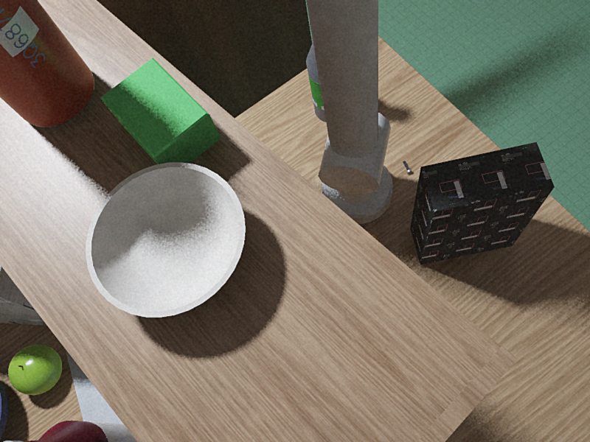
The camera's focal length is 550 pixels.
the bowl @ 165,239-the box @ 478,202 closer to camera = the bowl
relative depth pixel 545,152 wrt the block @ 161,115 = 150.8 cm
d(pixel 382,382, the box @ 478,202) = 44.9 cm
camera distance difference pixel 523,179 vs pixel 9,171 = 32.6 cm
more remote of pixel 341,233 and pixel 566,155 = pixel 566,155
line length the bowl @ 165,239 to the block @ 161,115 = 7.0 cm
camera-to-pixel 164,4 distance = 103.8 cm
